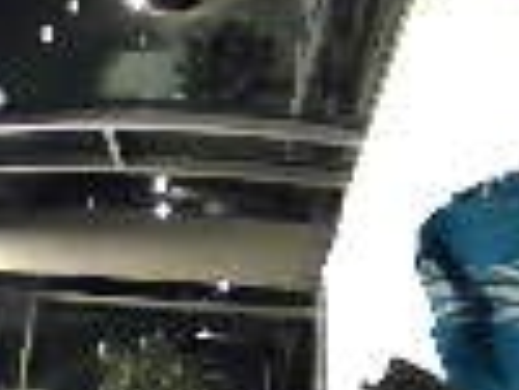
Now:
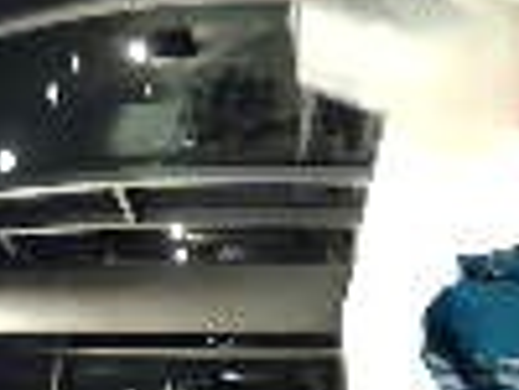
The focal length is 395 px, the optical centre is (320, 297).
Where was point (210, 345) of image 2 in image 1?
[187, 298]
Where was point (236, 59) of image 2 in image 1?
[237, 14]
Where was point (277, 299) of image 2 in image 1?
[258, 255]
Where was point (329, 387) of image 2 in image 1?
[300, 348]
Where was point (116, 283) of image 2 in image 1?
[97, 229]
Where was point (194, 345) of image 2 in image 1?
[171, 297]
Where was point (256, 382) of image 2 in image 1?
[228, 341]
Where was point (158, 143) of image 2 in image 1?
[150, 92]
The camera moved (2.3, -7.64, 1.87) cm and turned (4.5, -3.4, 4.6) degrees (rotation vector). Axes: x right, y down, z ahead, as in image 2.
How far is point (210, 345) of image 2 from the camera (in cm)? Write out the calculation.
Match in image 1: (187, 298)
Lens distortion: small
Corrected for the turn = (187, 298) rotated by (-4.5, 3.4, -4.6) degrees = (214, 338)
Disparity in y = 338 − 345 = -7 px, too small to triangulate
Depth ≈ 414.0 cm
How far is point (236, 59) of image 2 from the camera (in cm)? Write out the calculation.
Match in image 1: (237, 14)
Lens distortion: too large to triangulate
Depth ≈ 411.0 cm
